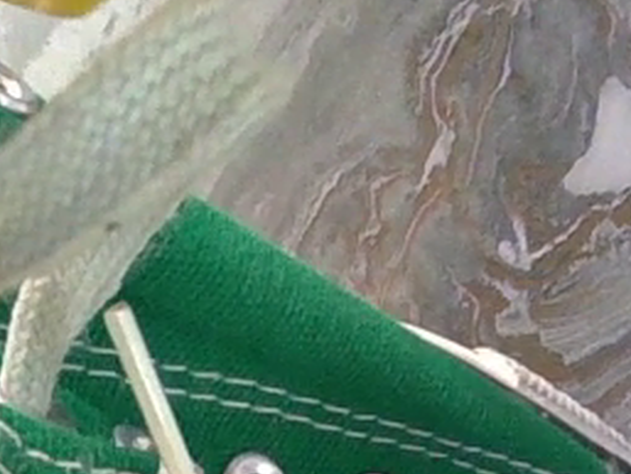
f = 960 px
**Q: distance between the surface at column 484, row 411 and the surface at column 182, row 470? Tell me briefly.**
About 0.052 m, straight-line.

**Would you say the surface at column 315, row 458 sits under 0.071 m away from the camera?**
no

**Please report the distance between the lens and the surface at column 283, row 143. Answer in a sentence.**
It's 0.150 m away.

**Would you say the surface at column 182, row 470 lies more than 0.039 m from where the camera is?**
yes

